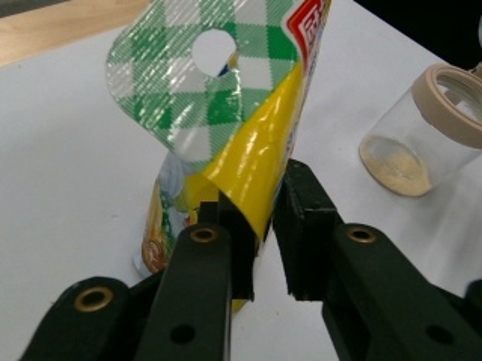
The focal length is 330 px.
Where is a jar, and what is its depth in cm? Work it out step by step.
Position in the image: (449, 121)
Opposite edges: (400, 100), (464, 164)
Span in pixels = sqrt((464 - 400)^2 + (164 - 100)^2) = 91 px
Actual span ≈ 7.2 cm
Depth = focal length * actual span / span in pixels = 330 * 7.2 / 91 = 26.1 cm
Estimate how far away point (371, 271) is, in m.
0.06
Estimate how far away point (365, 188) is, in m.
0.30
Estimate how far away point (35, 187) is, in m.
0.21
